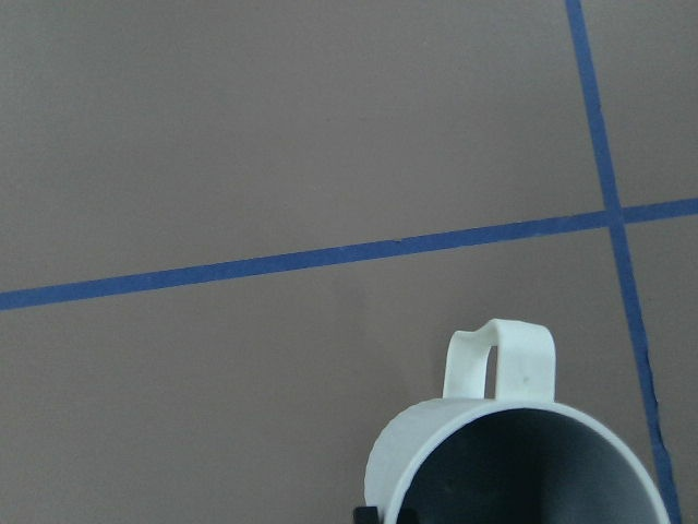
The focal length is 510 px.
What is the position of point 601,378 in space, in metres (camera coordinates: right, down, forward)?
(0.147, 0.066, 0.296)

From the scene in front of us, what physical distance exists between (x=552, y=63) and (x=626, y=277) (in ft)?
0.453

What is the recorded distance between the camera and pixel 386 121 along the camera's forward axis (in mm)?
305

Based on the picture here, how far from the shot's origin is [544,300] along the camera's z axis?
0.980ft

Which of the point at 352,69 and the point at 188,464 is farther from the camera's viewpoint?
the point at 352,69

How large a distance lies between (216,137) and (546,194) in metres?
0.200

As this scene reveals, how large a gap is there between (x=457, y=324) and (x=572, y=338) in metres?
0.068

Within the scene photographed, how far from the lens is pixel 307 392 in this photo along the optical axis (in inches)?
11.33

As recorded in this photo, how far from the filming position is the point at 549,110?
310 mm

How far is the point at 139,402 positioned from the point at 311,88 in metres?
0.206

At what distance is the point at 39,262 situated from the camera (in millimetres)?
288

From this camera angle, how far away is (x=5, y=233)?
0.946 feet

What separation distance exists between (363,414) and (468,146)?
0.169 meters

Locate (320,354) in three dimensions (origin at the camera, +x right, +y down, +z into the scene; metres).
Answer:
(-0.017, 0.051, 0.290)

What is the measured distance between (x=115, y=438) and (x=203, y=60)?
0.223m

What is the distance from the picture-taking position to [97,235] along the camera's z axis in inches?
11.44

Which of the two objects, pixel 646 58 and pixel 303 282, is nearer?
pixel 303 282

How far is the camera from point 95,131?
0.296 m

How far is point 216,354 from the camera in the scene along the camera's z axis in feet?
0.944

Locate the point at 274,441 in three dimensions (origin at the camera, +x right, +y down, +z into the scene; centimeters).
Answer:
(-4.2, 9.9, 28.4)
